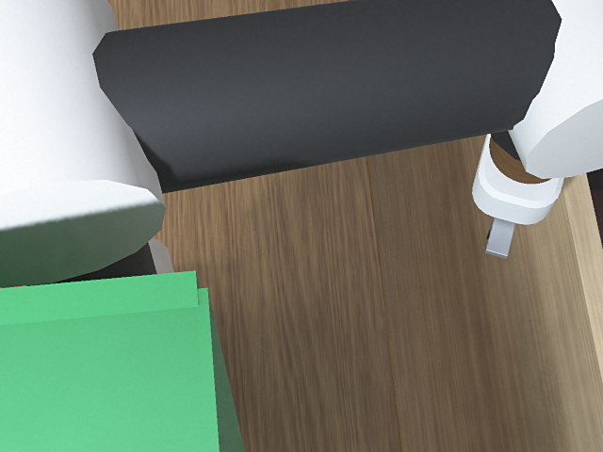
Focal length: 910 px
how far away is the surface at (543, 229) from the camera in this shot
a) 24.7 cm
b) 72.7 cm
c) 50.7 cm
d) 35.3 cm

b)

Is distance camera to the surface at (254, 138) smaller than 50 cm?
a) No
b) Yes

b)

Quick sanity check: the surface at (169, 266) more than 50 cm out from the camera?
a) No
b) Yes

b)

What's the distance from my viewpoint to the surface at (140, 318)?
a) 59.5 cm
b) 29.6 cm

b)

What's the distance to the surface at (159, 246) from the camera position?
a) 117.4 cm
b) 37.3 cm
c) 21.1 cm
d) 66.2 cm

d)

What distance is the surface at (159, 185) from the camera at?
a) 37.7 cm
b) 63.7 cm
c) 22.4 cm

a)

